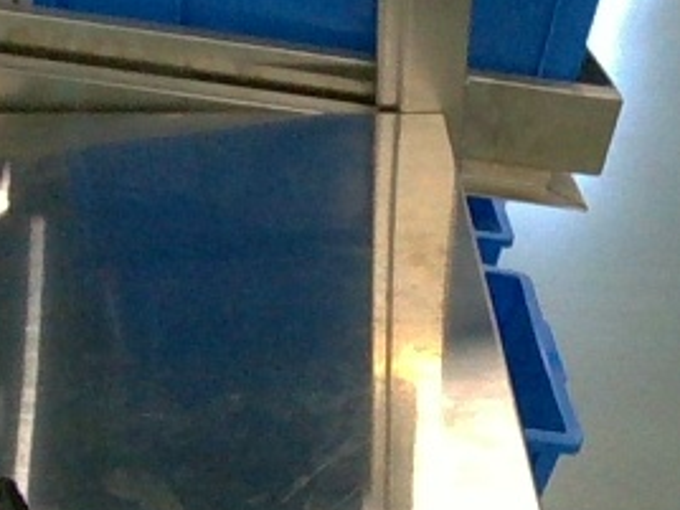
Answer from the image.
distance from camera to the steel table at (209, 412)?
~17.8 inches

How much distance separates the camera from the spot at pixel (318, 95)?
~31.7 inches

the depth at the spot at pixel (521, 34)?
~32.3 inches

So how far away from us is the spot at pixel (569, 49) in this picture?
~32.4 inches

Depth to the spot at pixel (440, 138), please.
~28.7 inches

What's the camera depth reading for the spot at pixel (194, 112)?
~30.5 inches

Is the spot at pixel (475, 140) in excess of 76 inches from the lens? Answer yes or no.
no

